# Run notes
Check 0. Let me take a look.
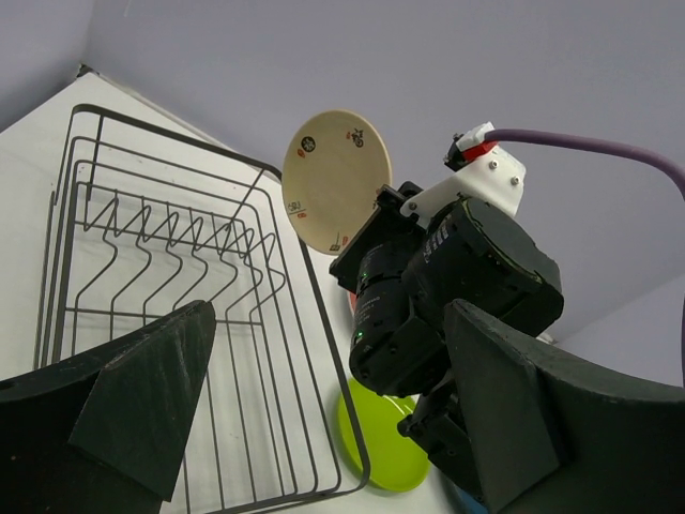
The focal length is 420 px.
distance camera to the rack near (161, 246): 51.1 cm
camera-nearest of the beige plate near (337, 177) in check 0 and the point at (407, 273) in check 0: the point at (407, 273) in check 0
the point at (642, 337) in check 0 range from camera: 90.4 cm
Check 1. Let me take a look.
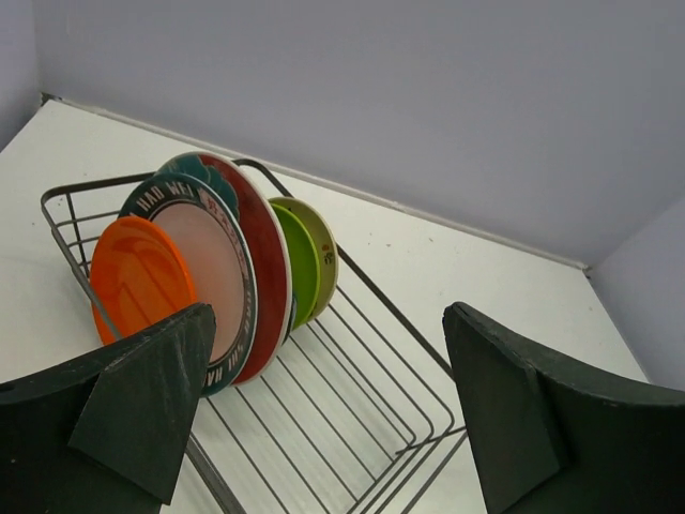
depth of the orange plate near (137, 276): 37.1 cm
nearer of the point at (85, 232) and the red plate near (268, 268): the red plate near (268, 268)
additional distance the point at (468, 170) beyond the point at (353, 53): 17.3 cm
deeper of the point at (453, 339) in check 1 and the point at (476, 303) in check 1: the point at (476, 303) in check 1
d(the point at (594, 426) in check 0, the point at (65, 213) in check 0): 53.6 cm
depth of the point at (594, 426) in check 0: 6.2 cm
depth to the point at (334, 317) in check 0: 62.2 cm
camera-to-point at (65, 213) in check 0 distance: 46.1 cm
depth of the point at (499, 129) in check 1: 72.8 cm
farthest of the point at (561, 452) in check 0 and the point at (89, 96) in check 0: the point at (89, 96) in check 0
